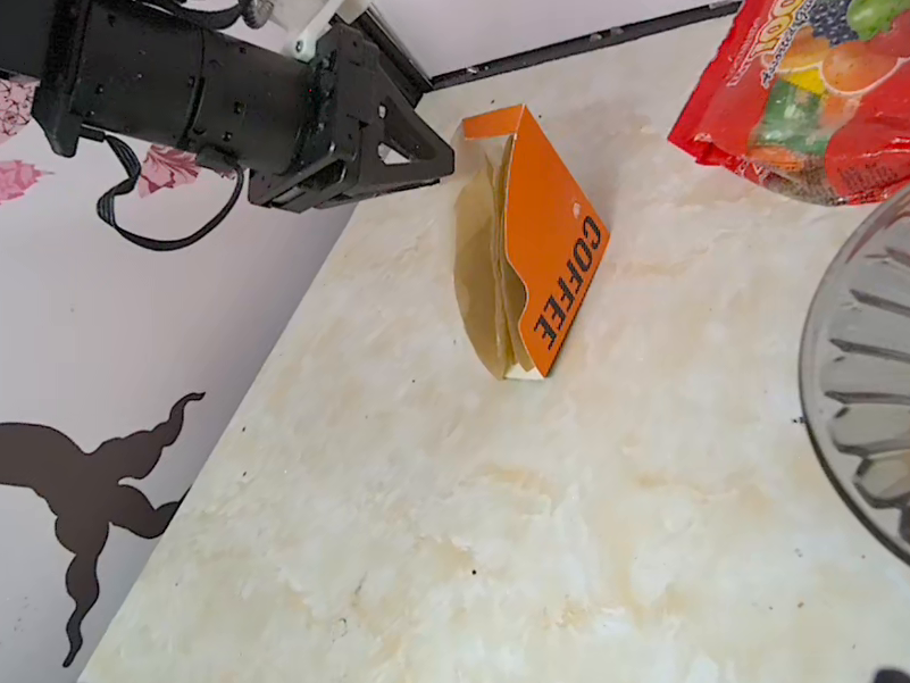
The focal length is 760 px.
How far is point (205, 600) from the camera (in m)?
0.590
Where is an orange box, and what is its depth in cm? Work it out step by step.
Location: (529, 228)
Edges: (526, 377), (536, 121)
Size in the image = √((536 - 526)² + (377 - 121)²) = 256 px
Physical size ≈ 14.8 cm
Distance = focal length × physical size / size in the image = 760 × 14.8 / 256 = 43.9 cm
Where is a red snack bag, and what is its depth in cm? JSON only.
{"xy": [886, 53], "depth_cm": 39.0}
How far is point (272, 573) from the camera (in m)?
0.554
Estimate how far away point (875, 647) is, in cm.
28.7
